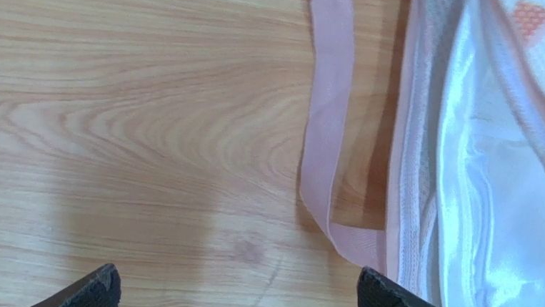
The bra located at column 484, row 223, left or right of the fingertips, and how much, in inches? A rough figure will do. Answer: right by 5in
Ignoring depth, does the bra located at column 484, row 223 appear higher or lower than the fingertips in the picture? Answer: higher
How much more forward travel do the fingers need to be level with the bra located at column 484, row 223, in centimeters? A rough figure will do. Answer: 7cm
